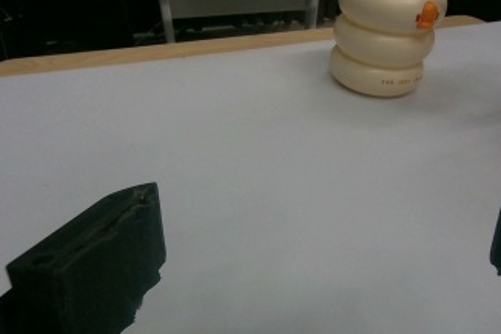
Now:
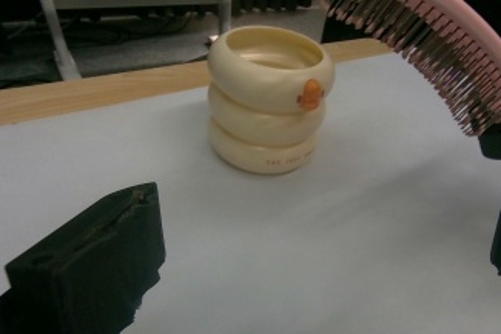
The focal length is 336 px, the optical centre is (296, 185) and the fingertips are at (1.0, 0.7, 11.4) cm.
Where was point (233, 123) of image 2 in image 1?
[355, 48]
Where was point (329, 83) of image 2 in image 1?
[443, 7]
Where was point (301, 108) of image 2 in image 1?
[417, 29]
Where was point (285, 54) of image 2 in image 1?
out of view
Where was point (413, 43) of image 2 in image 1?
out of view
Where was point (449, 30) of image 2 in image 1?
out of view
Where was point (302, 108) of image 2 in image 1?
[419, 29]
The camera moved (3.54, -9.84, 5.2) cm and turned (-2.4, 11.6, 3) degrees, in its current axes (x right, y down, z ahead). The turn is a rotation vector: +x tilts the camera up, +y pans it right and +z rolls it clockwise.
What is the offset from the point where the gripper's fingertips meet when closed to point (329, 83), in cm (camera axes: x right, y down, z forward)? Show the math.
Same point in image 1: (443, 7)
Lens distortion: small
Corrected for the turn = (443, 7) rotated by (2.4, -11.6, -3) degrees = (361, -5)
Parallax in y = -5 - 83 = -88 px
Pixels from centre = -5 - 185 = -190 px
Depth = (focal length * move down - pixels from centre * move ahead) / parallax = (336 * (-9.84) - (-190) * 5.2) / (-88) = (-3306.24 - (-988)) / (-88) = -2318.24 / (-88) = 26.3 cm
Right of the camera = (x - centre x) * depth / focal length = (329 - 296) * 26.3 / 336 = 2.6 cm
Down from the camera = (y - centre y) * depth / focal length = (83 - 185) * 26.3 / 336 = -8.0 cm
Offset = (right, down, depth) - fingertips = (2.6, -8.0, 26.3) - (1.0, 0.7, 11.4) = (1.6, -8.7, 14.9) cm
If I closed now, would that point be between the fingertips? no
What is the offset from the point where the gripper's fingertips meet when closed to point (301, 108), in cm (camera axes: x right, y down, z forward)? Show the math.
Same point in image 1: (417, 29)
Lens distortion: small
Corrected for the turn = (417, 29) rotated by (2.4, -11.6, -3) degrees = (338, 15)
Parallax in y = 15 - 108 = -93 px
Pixels from centre = 15 - 185 = -170 px
Depth = (focal length * move down - pixels from centre * move ahead) / parallax = (336 * (-9.84) - (-170) * 5.2) / (-93) = (-3306.24 - (-884)) / (-93) = -2422.24 / (-93) = 26.0 cm
Right of the camera = (x - centre x) * depth / focal length = (301 - 296) * 26.0 / 336 = 0.4 cm
Down from the camera = (y - centre y) * depth / focal length = (108 - 185) * 26.0 / 336 = -6.0 cm
Offset = (right, down, depth) - fingertips = (0.4, -6.0, 26.0) - (1.0, 0.7, 11.4) = (-0.6, -6.7, 14.6) cm
If I closed now, would that point be between the fingertips? no
